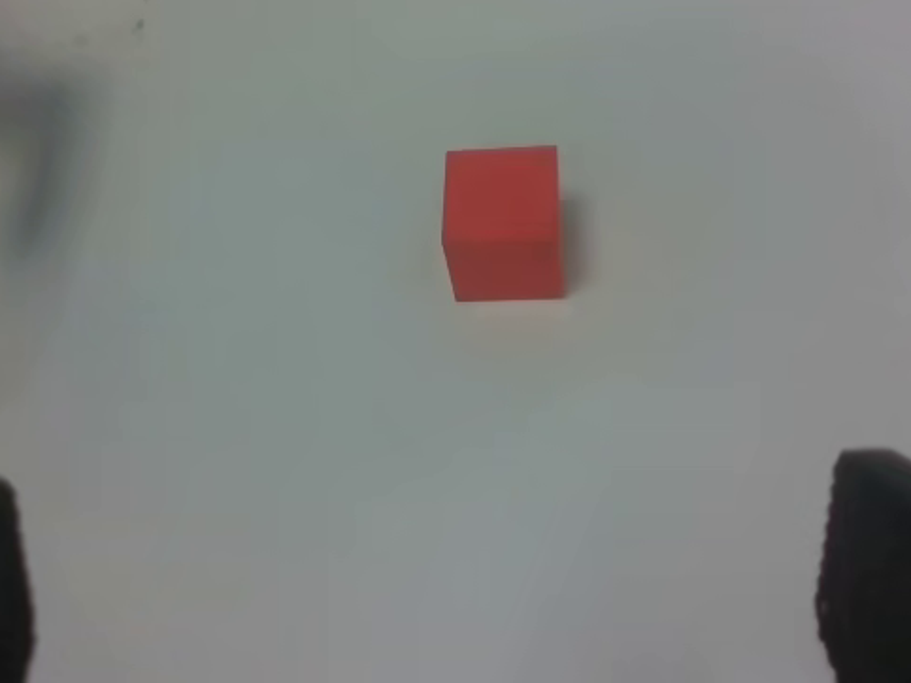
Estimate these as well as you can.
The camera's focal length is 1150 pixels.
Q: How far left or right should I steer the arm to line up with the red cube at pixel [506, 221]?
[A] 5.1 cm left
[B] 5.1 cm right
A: B
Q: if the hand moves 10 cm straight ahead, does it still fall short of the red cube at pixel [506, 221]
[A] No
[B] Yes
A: B
